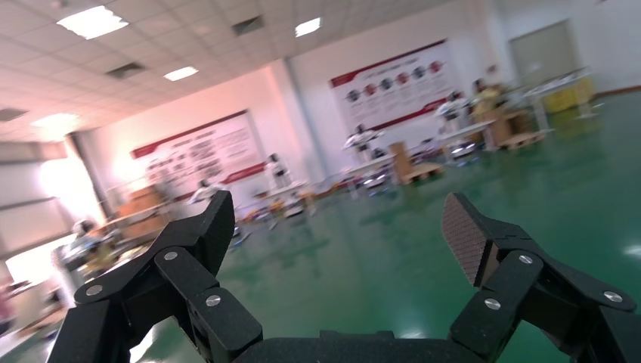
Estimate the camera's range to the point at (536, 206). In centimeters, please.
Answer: 325.6 cm
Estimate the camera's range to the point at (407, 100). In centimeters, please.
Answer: 707.7 cm
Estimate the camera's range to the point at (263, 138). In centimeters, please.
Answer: 731.8 cm
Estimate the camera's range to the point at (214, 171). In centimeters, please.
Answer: 735.7 cm
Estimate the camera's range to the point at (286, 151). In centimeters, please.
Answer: 734.6 cm
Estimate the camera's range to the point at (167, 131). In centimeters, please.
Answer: 726.0 cm
